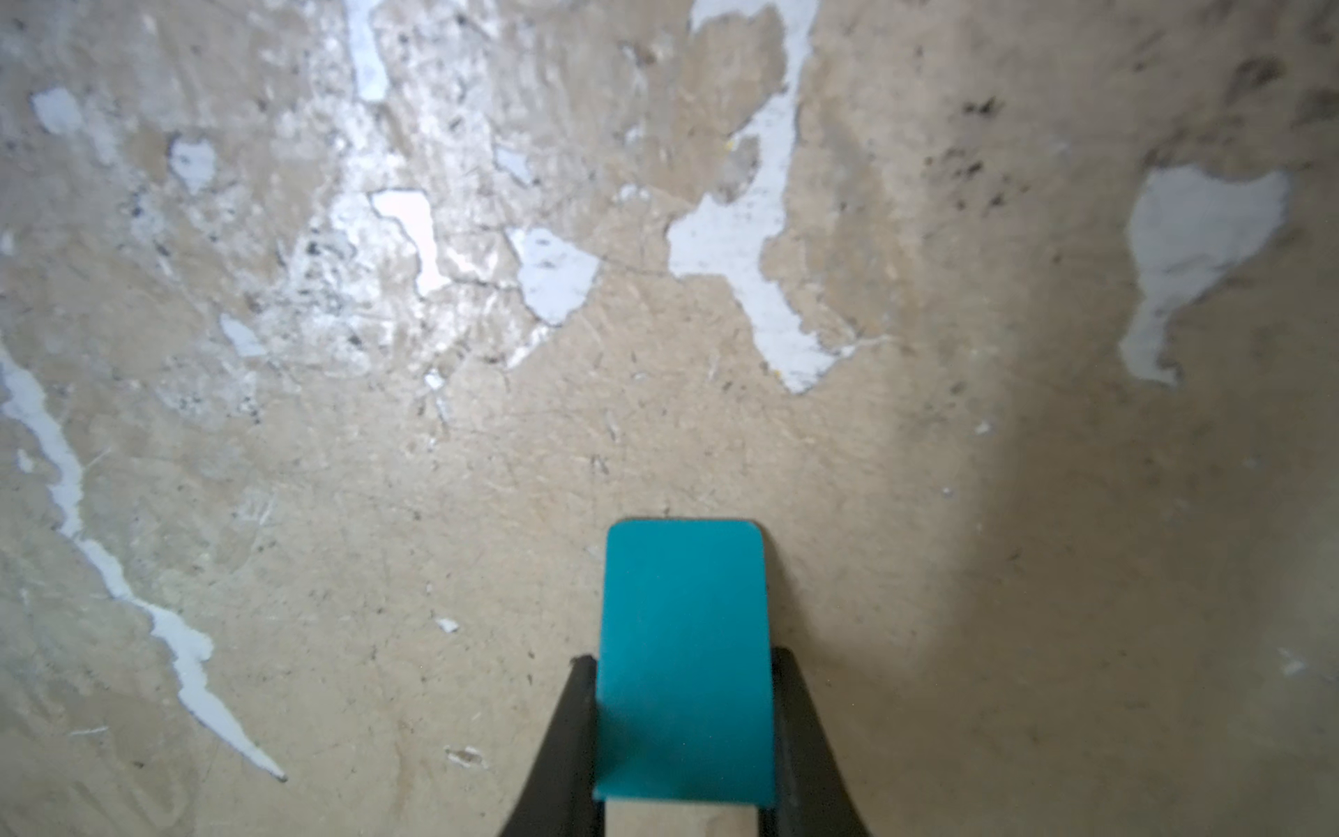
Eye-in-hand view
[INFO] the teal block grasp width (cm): 3
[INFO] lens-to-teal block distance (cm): 8
